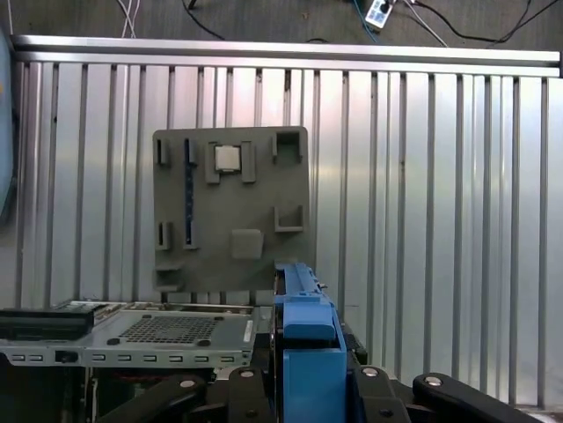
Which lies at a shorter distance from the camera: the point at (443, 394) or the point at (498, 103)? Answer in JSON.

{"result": "point at (443, 394)"}

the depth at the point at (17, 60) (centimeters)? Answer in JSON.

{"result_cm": 47.6}

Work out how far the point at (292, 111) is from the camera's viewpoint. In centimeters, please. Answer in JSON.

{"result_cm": 48.1}

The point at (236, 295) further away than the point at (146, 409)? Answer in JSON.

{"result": true}

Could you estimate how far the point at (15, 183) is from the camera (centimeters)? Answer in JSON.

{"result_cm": 46.4}

